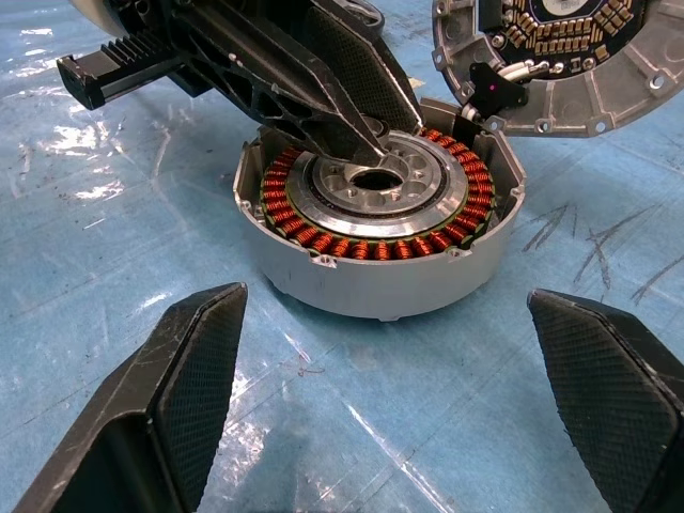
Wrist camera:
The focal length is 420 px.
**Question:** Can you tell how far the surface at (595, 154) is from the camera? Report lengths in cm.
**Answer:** 19.3 cm

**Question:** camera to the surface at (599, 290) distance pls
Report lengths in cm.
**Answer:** 14.0 cm

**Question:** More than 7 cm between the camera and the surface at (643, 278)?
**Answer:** yes

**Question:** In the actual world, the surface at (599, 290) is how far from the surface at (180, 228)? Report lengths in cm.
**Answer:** 15.4 cm

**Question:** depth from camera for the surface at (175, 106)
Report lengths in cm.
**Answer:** 24.3 cm

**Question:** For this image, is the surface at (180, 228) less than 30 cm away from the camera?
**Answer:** yes

